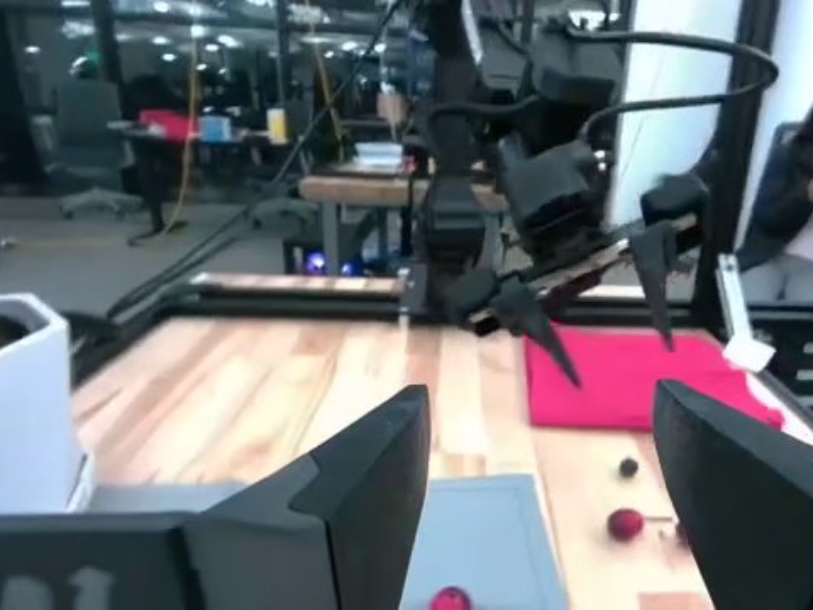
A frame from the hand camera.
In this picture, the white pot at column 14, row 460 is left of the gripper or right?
Left.

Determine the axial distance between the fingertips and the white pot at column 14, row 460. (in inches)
~6.6 in.

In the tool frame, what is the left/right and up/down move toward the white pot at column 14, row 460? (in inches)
Left: 11.2 in; down: 5.2 in.

